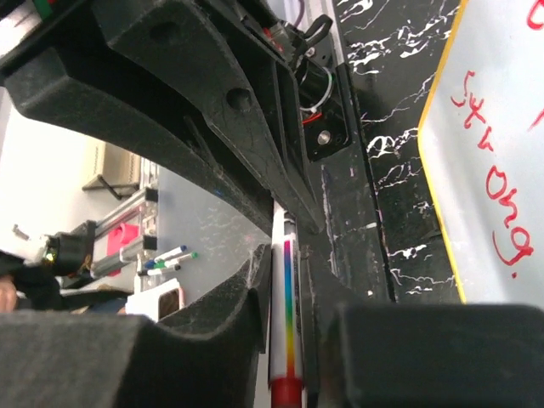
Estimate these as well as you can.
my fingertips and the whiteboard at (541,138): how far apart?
140 mm

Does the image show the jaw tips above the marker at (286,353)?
yes

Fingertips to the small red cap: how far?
62 mm

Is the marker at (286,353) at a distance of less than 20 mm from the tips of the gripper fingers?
no

